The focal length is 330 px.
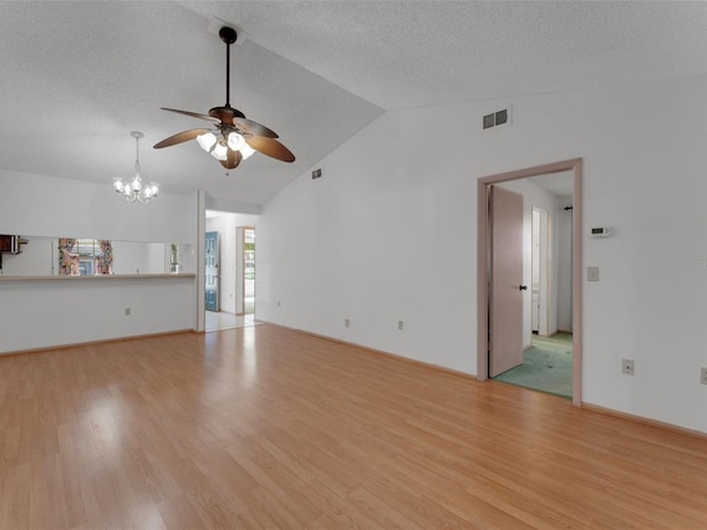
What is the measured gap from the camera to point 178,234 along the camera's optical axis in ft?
18.7

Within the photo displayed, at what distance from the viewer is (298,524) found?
1.53 meters

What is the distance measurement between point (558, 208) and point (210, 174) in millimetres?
6048

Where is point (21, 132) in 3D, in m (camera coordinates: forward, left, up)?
(3.45, 3.58, 1.43)

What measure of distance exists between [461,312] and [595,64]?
2.37 m

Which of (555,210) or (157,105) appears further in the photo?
(555,210)

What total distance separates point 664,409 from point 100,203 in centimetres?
689

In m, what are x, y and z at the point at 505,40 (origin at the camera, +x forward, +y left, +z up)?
(2.32, -1.06, 1.56)

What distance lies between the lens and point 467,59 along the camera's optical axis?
2.63 m

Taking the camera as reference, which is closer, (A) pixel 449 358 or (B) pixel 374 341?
(A) pixel 449 358

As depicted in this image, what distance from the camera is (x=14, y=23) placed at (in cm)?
222

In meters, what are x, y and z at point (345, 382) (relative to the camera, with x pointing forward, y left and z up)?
(3.38, 0.09, -1.21)

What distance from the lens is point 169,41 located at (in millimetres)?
2624

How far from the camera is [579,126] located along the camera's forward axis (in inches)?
113

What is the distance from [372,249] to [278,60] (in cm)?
244

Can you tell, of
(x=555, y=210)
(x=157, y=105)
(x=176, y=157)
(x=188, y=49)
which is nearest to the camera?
(x=188, y=49)

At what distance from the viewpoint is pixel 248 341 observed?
508cm

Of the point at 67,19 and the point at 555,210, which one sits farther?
the point at 555,210

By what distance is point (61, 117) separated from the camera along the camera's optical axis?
3295 mm

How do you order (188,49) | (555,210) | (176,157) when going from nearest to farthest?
1. (188,49)
2. (176,157)
3. (555,210)

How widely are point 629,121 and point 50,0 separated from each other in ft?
13.9

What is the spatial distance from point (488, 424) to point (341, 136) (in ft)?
13.0

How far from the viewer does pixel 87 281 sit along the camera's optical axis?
4.73m
